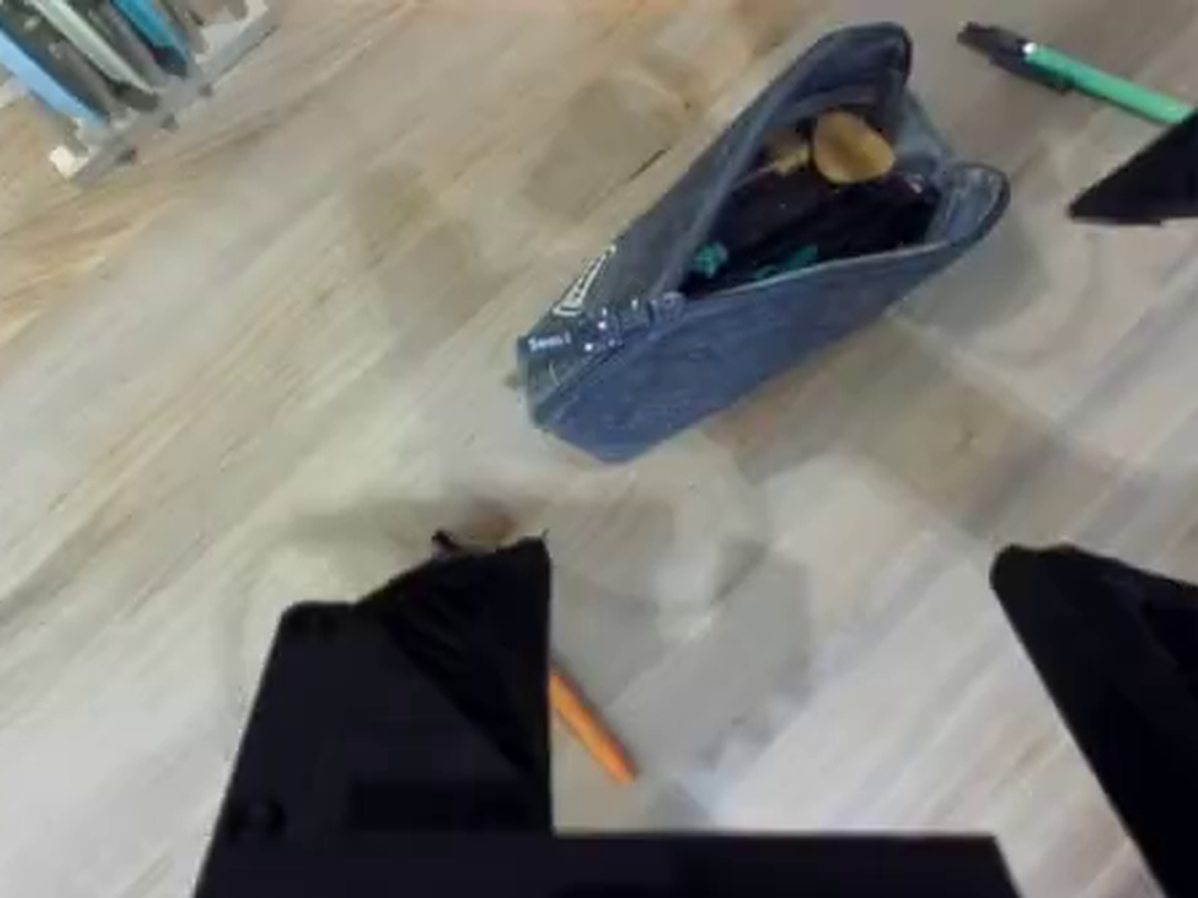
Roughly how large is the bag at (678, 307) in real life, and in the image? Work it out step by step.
Real size ≈ 23.9 cm
Opposite edges: (532, 417), (926, 121)
Size in the image = √((926 - 532)² + (417 - 121)²) = 493 px
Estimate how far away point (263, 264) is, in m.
0.472
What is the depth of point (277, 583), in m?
0.456
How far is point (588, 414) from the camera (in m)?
0.429
